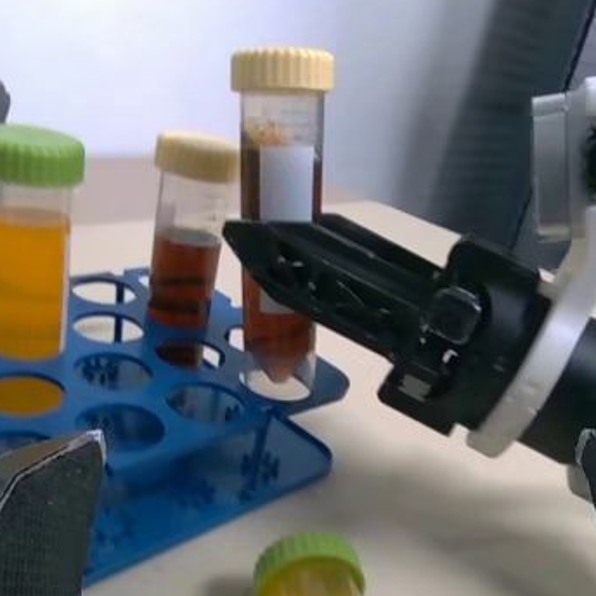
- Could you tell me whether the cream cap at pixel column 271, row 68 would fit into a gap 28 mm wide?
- Yes
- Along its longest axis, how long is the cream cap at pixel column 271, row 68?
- 36 mm
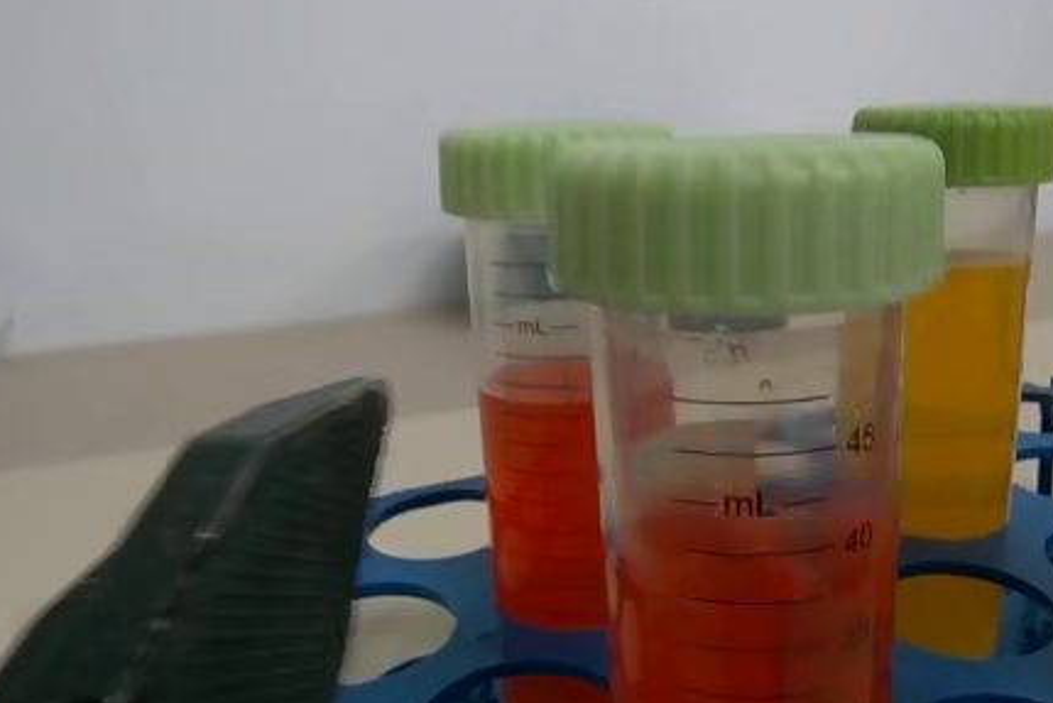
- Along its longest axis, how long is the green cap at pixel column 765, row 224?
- 36 mm
